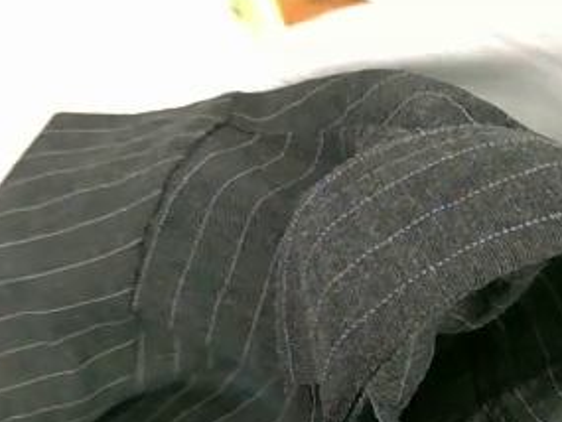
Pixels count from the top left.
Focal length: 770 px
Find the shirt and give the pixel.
434,227

